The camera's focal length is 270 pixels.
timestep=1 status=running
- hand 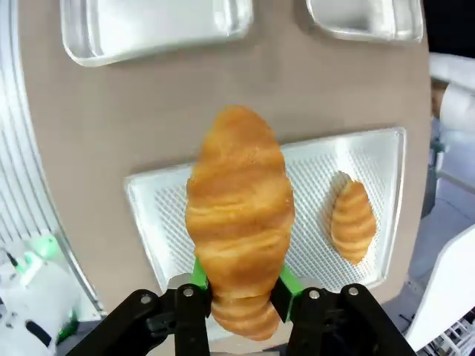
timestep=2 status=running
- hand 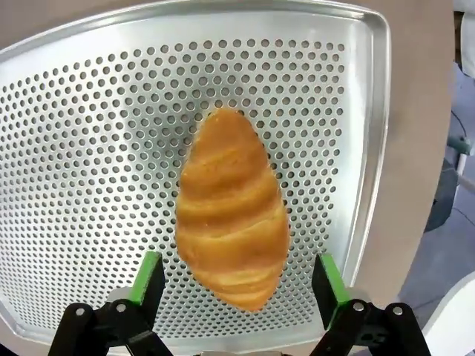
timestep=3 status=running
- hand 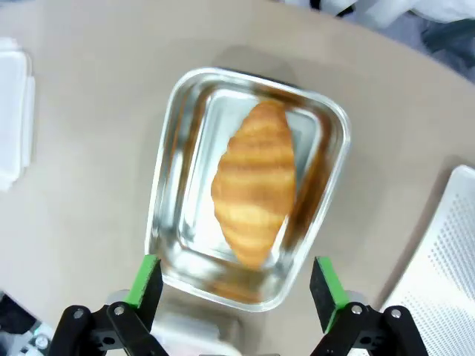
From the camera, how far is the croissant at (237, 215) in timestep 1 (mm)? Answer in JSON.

{"result_mm": 109}

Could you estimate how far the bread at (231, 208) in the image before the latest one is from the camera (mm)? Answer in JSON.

{"result_mm": 137}

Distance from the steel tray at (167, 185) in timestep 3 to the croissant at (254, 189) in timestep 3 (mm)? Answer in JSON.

{"result_mm": 76}

